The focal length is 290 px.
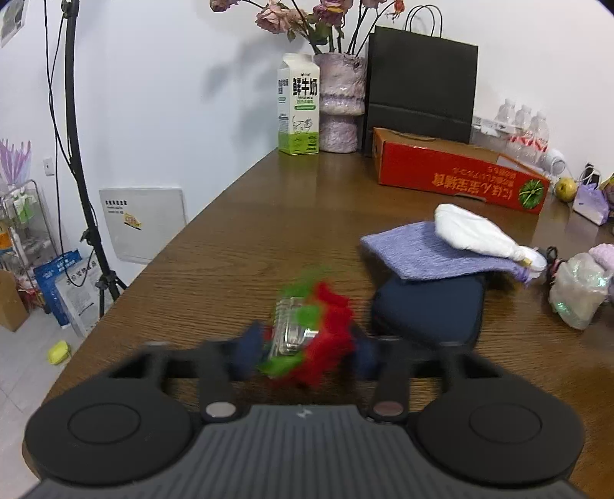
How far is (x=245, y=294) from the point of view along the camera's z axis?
0.677 ft

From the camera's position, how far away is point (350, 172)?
0.494 metres

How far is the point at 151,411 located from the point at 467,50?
0.758 metres

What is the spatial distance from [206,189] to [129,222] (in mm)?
395

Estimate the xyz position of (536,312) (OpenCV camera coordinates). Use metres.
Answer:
(0.201, 0.049, 0.186)

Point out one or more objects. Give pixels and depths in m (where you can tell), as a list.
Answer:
- clear clip (311, 334)
- wooden table (246, 230): 0.292 m
- purple cloth (430, 250): 0.203 m
- dark blue case (430, 307): 0.159 m
- white bag (476, 230): 0.206 m

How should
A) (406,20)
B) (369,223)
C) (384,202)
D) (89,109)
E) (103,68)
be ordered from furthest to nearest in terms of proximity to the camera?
(89,109) > (103,68) > (406,20) > (384,202) > (369,223)

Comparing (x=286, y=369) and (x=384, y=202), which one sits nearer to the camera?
(x=286, y=369)

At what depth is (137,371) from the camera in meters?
0.076

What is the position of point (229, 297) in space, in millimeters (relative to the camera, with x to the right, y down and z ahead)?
(-55, 30, 202)

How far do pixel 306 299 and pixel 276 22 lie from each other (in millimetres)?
535

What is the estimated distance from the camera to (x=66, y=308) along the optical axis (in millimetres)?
876

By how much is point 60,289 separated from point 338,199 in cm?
114.8

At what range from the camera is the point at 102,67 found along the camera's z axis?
25.87 inches

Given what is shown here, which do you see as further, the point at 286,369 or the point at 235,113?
the point at 235,113

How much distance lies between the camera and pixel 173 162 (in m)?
0.828

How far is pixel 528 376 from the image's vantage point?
13.4 centimetres

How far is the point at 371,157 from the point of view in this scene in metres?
0.612
